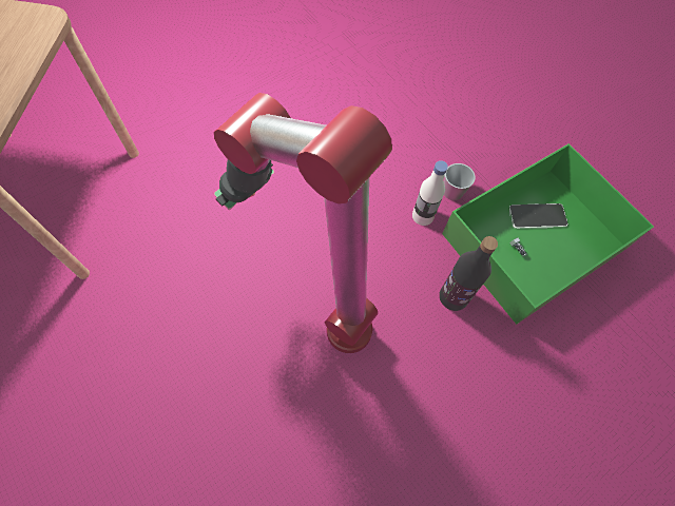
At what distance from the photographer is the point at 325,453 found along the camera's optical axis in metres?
1.09

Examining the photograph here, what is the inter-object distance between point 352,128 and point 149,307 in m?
0.84

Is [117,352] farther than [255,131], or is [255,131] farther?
[117,352]

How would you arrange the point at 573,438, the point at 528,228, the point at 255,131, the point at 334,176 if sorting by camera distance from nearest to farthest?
the point at 334,176, the point at 255,131, the point at 573,438, the point at 528,228

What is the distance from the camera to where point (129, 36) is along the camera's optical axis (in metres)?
1.63

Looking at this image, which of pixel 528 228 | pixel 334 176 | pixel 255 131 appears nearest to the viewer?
pixel 334 176

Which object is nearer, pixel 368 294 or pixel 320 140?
pixel 320 140

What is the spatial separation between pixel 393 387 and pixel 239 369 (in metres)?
0.36

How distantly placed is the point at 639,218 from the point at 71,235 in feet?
4.79

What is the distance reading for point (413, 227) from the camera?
1346mm

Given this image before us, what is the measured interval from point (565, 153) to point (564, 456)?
77.6 cm

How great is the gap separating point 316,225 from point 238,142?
0.64 metres

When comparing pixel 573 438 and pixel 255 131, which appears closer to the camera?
pixel 255 131

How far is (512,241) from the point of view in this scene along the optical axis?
4.299 feet

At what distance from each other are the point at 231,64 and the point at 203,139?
30.4 cm

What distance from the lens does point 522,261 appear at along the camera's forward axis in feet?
4.29

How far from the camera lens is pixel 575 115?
1.53 metres

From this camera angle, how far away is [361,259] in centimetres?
82.5

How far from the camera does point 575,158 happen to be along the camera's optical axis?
4.379 ft

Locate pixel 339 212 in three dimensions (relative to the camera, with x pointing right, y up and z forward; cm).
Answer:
(0.2, 5.6, 68.9)

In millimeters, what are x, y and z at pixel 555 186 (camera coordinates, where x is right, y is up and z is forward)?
(620, 191, 1415)

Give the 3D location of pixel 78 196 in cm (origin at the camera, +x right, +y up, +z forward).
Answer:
(-70.7, 15.4, 135.7)

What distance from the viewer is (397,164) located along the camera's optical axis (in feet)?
4.70
